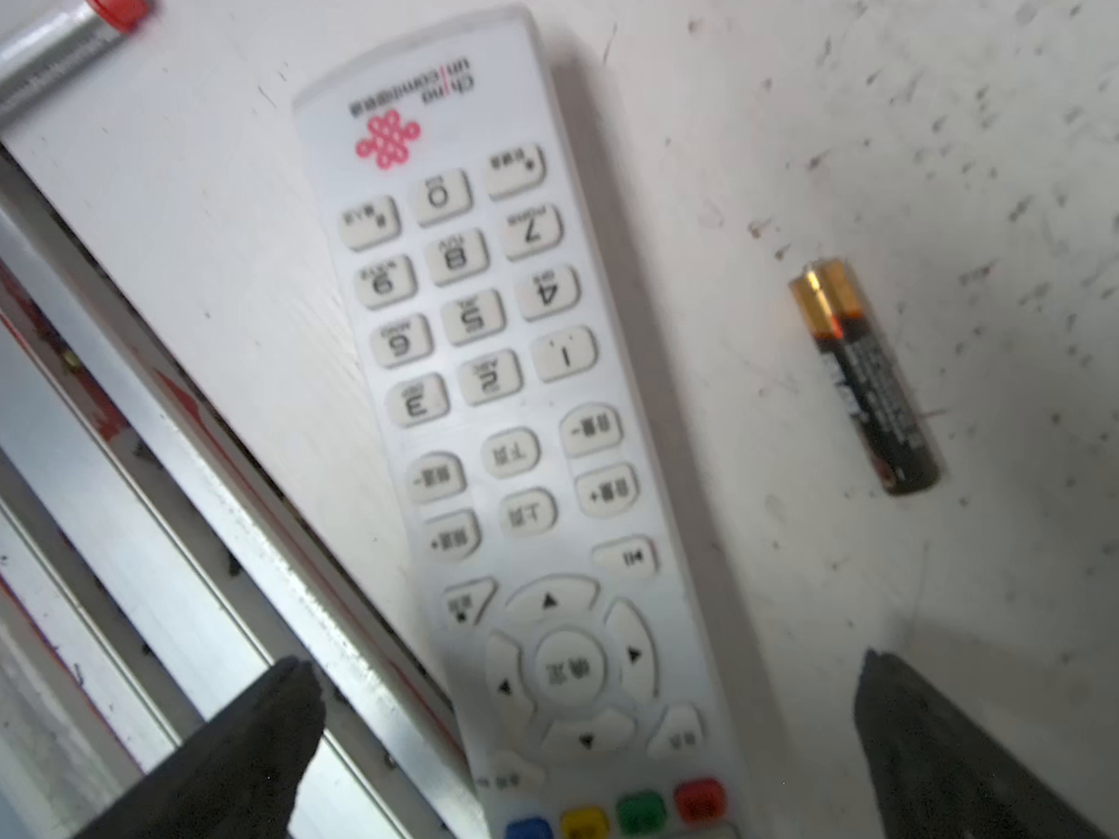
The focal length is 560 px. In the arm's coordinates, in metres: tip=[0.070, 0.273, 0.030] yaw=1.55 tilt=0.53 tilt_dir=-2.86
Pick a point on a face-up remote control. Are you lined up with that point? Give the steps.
Face-up remote control: pixel (512, 409)
Where the gripper would land: (587, 673)
Offset right in the image ≈ -0.014 m
Offset up in the image ≈ 0.043 m
Image right, in the arm's axes = (cos(yaw), sin(yaw)) = (cos(1.55), sin(1.55)) = (0.021, 1.000)
Image up, in the arm's axes = (-sin(yaw), cos(yaw)) = (-1.000, 0.021)
Move = offset right * image right + offset up * image up = -0.014 * (0.021, 1.000) + 0.043 * (-1.000, 0.021) = (-0.043, -0.013) m
Target = tip + move = (0.070, 0.273) + (-0.043, -0.013) = (0.027, 0.260) m
Distance to move = sqrt((-0.043)^2 + (-0.013)^2) = 0.045 m
Lined up (within 0.02 m)? 0.045 >= 0.02, so no
